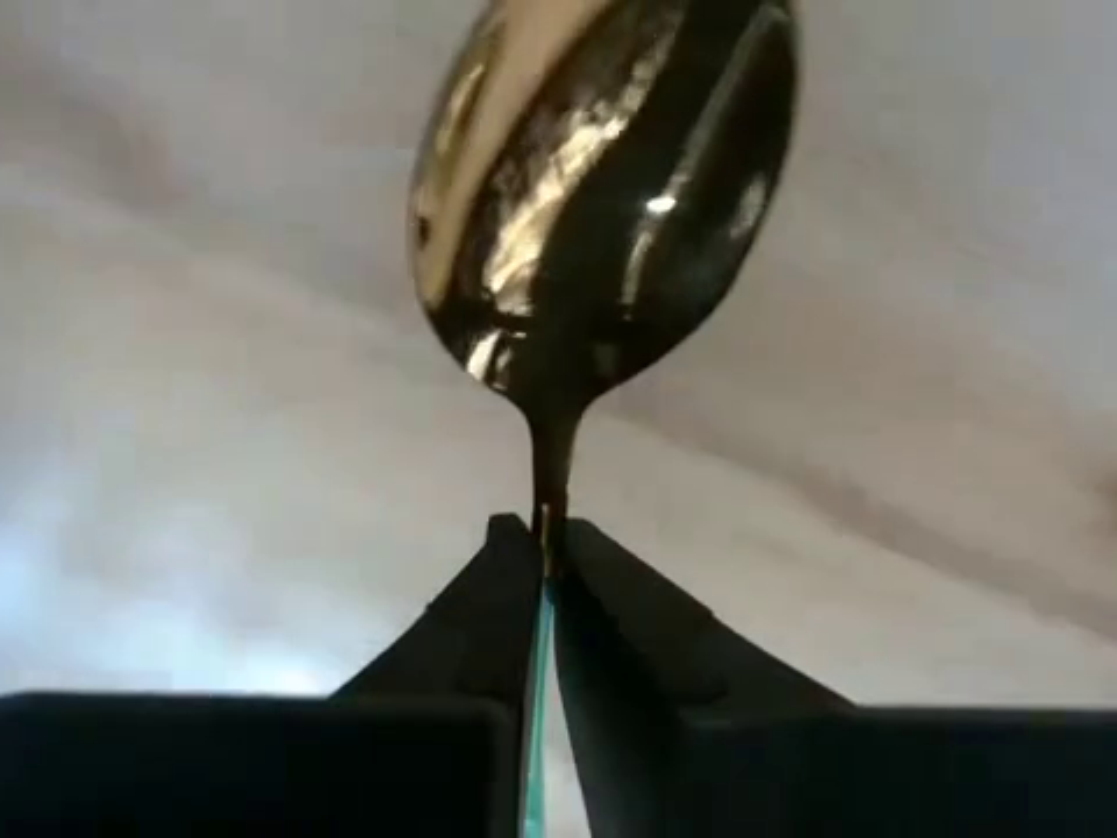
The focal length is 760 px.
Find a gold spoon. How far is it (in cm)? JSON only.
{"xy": [601, 154], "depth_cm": 8.9}
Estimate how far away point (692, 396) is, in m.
0.14
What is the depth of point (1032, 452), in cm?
13.2
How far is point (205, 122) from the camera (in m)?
0.13
